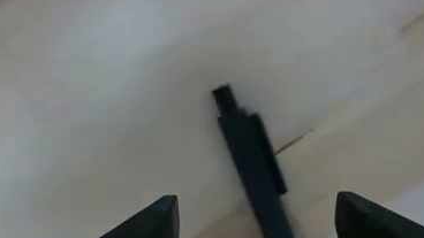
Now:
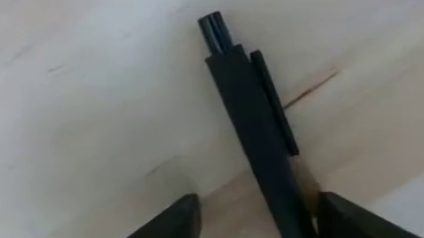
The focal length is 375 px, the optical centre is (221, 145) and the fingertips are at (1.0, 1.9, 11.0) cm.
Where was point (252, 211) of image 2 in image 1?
out of view
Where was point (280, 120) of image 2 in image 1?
[273, 165]
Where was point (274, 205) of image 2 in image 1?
[265, 234]
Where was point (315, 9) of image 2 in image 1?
[295, 82]
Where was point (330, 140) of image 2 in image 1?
[308, 182]
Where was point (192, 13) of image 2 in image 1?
[200, 82]
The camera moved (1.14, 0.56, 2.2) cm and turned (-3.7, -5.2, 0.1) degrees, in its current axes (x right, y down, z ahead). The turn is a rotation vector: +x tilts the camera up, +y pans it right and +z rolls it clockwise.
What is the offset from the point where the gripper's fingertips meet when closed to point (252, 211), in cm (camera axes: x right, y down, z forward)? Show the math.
Match in image 1: out of view, so can't triangulate
Depth by eye ≈ 10.7 cm
Right of the camera = (x − centre x) × depth ÷ focal length = (252 − 221) × 10.7 ÷ 375 = 0.9 cm
Down from the camera = (y − centre y) × depth ÷ focal length = (211 − 145) × 10.7 ÷ 375 = 1.9 cm
From the fingertips = (right, down, depth) − fingertips = (0.9, 1.9, 10.7) − (1.0, 1.9, 11.0) = (-0.1, 0.0, -0.3) cm
Between the fingers? yes
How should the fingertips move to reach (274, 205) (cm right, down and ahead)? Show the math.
Match in image 1: (265, 234)
Lens distortion: small
Without the rotation = (265, 234) rotated by (3.7, 5.2, -0.1) degrees = (299, 210)
Disparity in x = 299 − 274 = 25 px
Pixels from centre = 299 − 221 = 78 px
Depth = (focal length × move right − pixels from centre × move ahead) ÷ disparity = (375 × 1.14 − 78 × 2.2) ÷ 25 = (427.5 − 171.6) ÷ 25 = 255.9 ÷ 25 = 10.2 cm
Right of the camera = (x − centre x) × depth ÷ focal length = (274 − 221) × 10.2 ÷ 375 = 1.4 cm
Down from the camera = (y − centre y) × depth ÷ focal length = (205 − 145) × 10.2 ÷ 375 = 1.6 cm
From the fingertips = (right, down, depth) − fingertips = (1.4, 1.6, 10.2) − (1.0, 1.9, 11.0) = (0.4, -0.3, -0.8) cm
Between the fingers? yes
